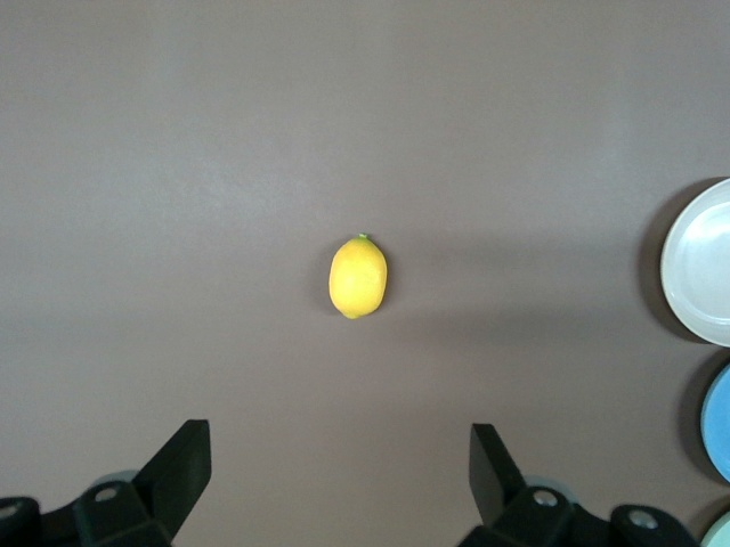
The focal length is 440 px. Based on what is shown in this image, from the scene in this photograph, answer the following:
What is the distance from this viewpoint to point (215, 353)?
534 mm

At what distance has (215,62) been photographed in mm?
493

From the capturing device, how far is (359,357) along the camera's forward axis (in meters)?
0.534

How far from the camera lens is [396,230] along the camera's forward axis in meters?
0.516

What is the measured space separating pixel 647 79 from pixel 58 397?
79.0 centimetres

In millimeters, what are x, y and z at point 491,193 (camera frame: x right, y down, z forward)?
(141, -99, 509)

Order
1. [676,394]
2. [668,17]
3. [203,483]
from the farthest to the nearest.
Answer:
1. [676,394]
2. [668,17]
3. [203,483]

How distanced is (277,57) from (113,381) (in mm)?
432

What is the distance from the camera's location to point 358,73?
1.621 ft

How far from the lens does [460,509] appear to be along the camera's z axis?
0.556 m

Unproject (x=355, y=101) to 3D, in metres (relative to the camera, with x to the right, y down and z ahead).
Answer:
(-0.015, -0.199, 0.498)

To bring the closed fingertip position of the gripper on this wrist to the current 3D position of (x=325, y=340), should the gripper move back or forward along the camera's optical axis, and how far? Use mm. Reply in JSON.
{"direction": "forward", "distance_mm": 367}

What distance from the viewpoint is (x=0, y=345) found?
53.3cm

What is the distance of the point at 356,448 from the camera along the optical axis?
1.796ft

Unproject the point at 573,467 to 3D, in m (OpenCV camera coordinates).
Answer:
(0.256, 0.237, 0.549)

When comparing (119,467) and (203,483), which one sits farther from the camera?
(119,467)

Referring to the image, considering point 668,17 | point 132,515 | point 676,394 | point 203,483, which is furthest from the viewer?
point 676,394

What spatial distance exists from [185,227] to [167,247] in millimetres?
33

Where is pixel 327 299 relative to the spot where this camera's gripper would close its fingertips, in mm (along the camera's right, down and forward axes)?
(-38, -38, 361)

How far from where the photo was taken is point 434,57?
19.35 inches

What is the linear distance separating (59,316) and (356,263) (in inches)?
14.57

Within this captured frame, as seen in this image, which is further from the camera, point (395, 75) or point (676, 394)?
point (676, 394)

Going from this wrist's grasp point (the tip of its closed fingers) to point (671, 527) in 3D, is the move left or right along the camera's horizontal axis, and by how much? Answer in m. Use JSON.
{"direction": "right", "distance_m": 0.075}

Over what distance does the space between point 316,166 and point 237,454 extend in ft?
1.198

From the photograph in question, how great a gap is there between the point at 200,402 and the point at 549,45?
58.4cm

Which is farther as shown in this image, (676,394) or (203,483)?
(676,394)

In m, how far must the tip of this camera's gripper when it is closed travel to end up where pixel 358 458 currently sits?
0.418
